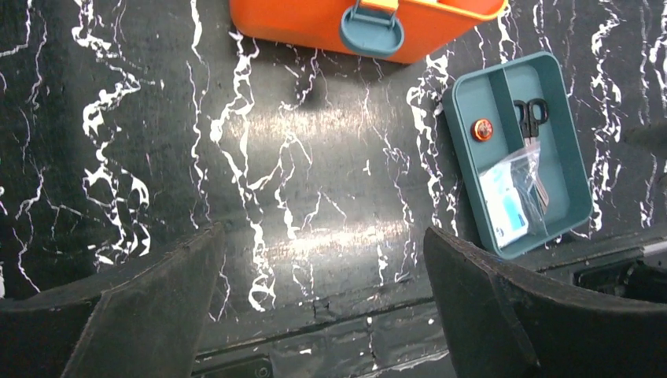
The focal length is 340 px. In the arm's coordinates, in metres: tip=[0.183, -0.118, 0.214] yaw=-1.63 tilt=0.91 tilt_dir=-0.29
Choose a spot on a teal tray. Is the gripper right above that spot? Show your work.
Teal tray: pixel (526, 79)
Spot straight below the gripper: (270, 209)
Gap right in the picture ≈ 0.316 m
Gap up in the picture ≈ 0.158 m
Picture right, in the arm's axes = (cos(yaw), sin(yaw)) = (cos(-1.63), sin(-1.63)) = (-0.059, -0.998)
Picture up, in the arm's axes = (-sin(yaw), cos(yaw)) = (0.998, -0.059)
Move = gap right × picture right + gap up × picture up = 0.316 × (-0.059, -0.998) + 0.158 × (0.998, -0.059) = (0.139, -0.325) m
Goal = tip + move = (0.183, -0.118) + (0.139, -0.325) = (0.322, -0.443) m
Length of the move = √(0.139² + (-0.325)²) = 0.353 m
Lined up (within 0.02 m)? 0.353 ≥ 0.02, so no
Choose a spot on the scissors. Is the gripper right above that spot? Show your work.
Scissors: pixel (528, 121)
Spot straight below the gripper: (270, 209)
Gap right in the picture ≈ 0.317 m
Gap up in the picture ≈ 0.105 m
Picture right, in the arm's axes = (cos(yaw), sin(yaw)) = (cos(-1.63), sin(-1.63)) = (-0.059, -0.998)
Picture up, in the arm's axes = (-sin(yaw), cos(yaw)) = (0.998, -0.059)
Move = gap right × picture right + gap up × picture up = 0.317 × (-0.059, -0.998) + 0.105 × (0.998, -0.059) = (0.086, -0.323) m
Goal = tip + move = (0.183, -0.118) + (0.086, -0.323) = (0.269, -0.441) m
Length of the move = √(0.086² + (-0.323)²) = 0.334 m
Lined up (within 0.02 m)? 0.334 ≥ 0.02, so no
